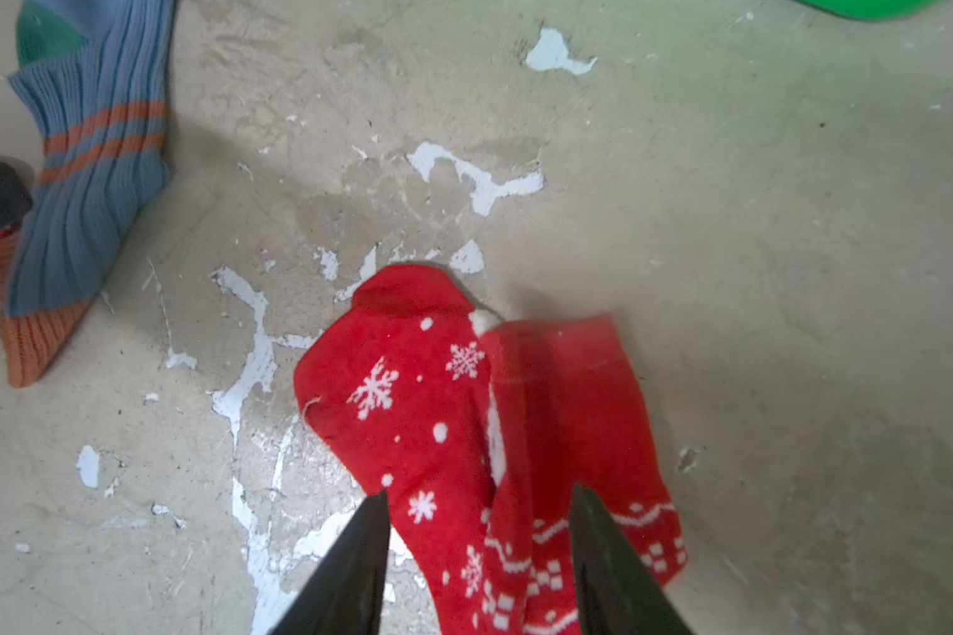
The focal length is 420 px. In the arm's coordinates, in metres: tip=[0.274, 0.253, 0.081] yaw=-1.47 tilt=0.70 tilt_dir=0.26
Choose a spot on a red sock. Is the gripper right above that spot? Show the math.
Red sock: pixel (429, 399)
Where the gripper would land: (495, 476)
Offset right in the picture ≈ -0.028 m
Offset up in the picture ≈ 0.022 m
Picture right, in the arm's axes = (cos(yaw), sin(yaw)) = (cos(-1.47), sin(-1.47)) = (0.101, -0.995)
Picture up, in the arm's axes = (-sin(yaw), cos(yaw)) = (0.995, 0.101)
Move = offset right × picture right + offset up × picture up = -0.028 × (0.101, -0.995) + 0.022 × (0.995, 0.101) = (0.019, 0.030) m
Goal = tip + move = (0.274, 0.253) + (0.019, 0.030) = (0.293, 0.283) m
Distance to move = √(0.019² + 0.030²) = 0.036 m
Lined up (within 0.02 m)? 0.036 ≥ 0.02, so no
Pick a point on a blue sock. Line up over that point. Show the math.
Blue sock: pixel (95, 164)
Where the gripper would land: (495, 476)
Offset right in the picture ≈ -0.190 m
Offset up in the picture ≈ 0.121 m
Picture right, in the arm's axes = (cos(yaw), sin(yaw)) = (cos(-1.47), sin(-1.47)) = (0.101, -0.995)
Picture up, in the arm's axes = (-sin(yaw), cos(yaw)) = (0.995, 0.101)
Move = offset right × picture right + offset up × picture up = -0.190 × (0.101, -0.995) + 0.121 × (0.995, 0.101) = (0.101, 0.201) m
Goal = tip + move = (0.274, 0.253) + (0.101, 0.201) = (0.375, 0.454) m
Distance to move = √(0.101² + 0.201²) = 0.225 m
Already lined up (within 0.02 m)? 0.225 ≥ 0.02, so no
